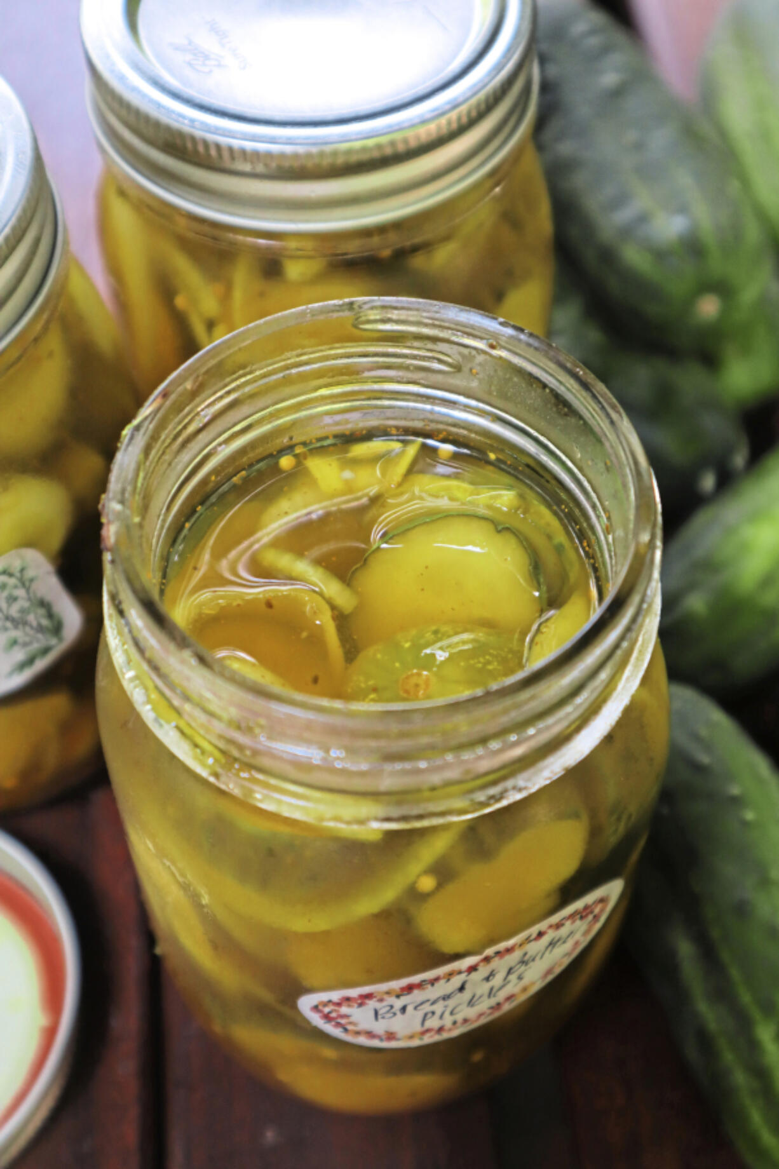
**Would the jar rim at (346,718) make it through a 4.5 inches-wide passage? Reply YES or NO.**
YES.

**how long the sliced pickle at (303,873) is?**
1.5 inches.

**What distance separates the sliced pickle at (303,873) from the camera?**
10.6 inches.

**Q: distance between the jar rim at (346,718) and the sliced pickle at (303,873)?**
1.6 inches.

